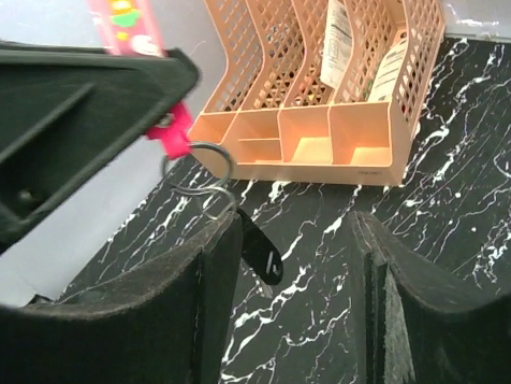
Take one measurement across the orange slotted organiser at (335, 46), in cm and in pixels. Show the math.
Real span ≈ 34.7 cm
Endpoints: (223, 46), (438, 46)
Apparent span = 438 - 223 = 215 px
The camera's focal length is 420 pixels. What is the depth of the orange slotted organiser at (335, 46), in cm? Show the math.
Depth = focal length · real span / apparent span = 420 · 34.7 / 215 = 67.8 cm
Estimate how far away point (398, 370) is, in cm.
7.7
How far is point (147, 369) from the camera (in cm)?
6.4
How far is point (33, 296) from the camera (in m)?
0.71
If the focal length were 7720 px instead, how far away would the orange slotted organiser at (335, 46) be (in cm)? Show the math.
Depth = focal length · real span / apparent span = 7720 · 34.7 / 215 = 1246.0 cm
